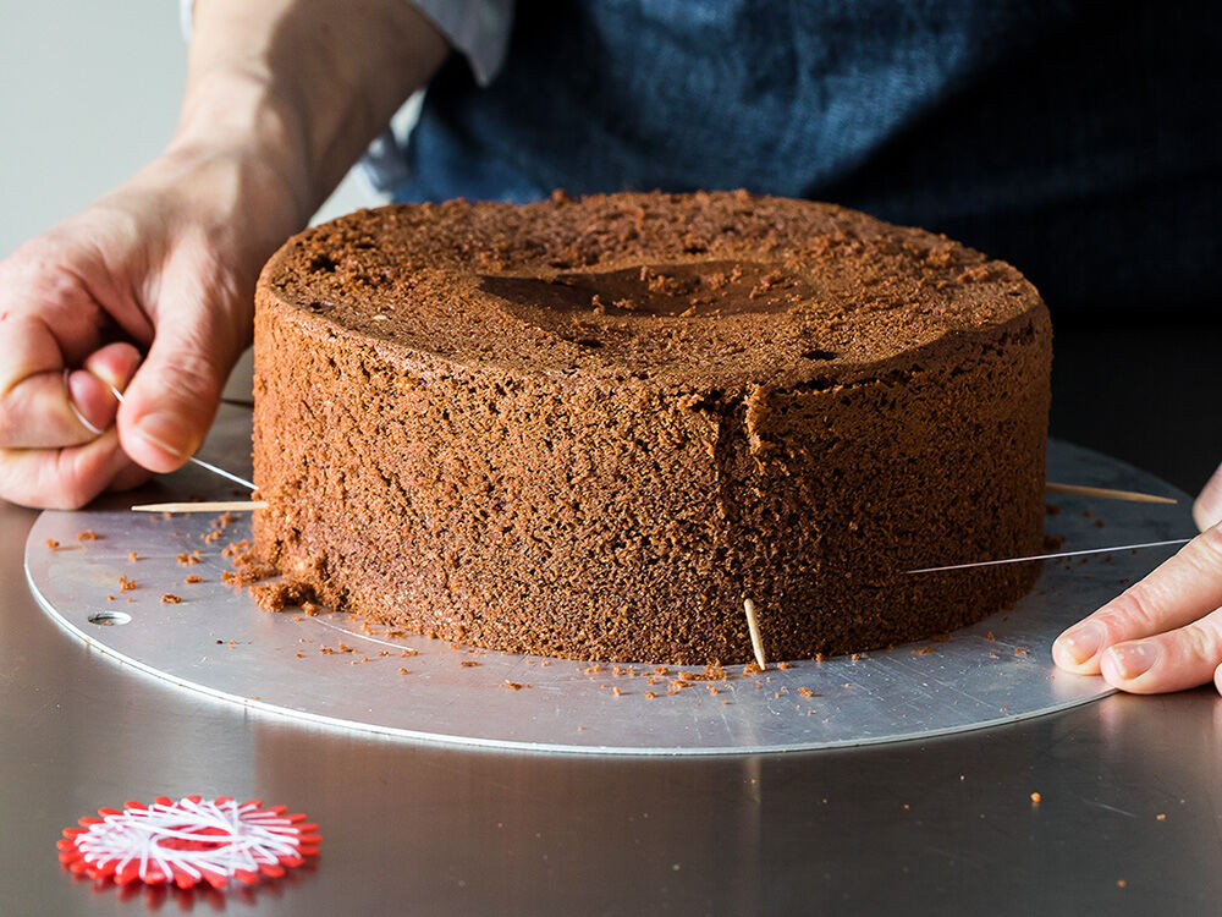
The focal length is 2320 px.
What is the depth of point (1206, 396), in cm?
79.4
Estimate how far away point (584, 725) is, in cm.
51.6
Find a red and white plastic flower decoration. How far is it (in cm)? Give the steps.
Pixel: (188, 843)
Endpoints: (56, 845), (320, 838)
Span in the image = sqrt((320 - 56)^2 + (845 - 838)^2) = 264 px
Physical span: about 5.3 cm
Depth = focal length * physical span / span in the image = 2320 * 5.3 / 264 = 46.6 cm
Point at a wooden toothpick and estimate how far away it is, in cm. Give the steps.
Pixel: (202, 506)
Endpoints: (132, 508), (267, 505)
Span in the image = sqrt((267 - 132)^2 + (508 - 505)^2) = 135 px
Physical span: about 3.6 cm
Depth = focal length * physical span / span in the image = 2320 * 3.6 / 135 = 61.9 cm
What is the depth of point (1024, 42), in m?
0.78
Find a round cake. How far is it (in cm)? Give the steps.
Pixel: (645, 424)
Endpoints: (254, 412), (1042, 437)
Span in the image = sqrt((1042 - 254)^2 + (437 - 412)^2) = 788 px
Physical span: about 19.0 cm
Depth = focal length * physical span / span in the image = 2320 * 19.0 / 788 = 55.9 cm
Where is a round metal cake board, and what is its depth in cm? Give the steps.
Pixel: (582, 690)
Endpoints: (34, 596), (1104, 690)
Span in the image = sqrt((1104 - 34)^2 + (690 - 596)^2) = 1074 px
Physical span: about 25.2 cm
Depth = focal length * physical span / span in the image = 2320 * 25.2 / 1074 = 54.4 cm
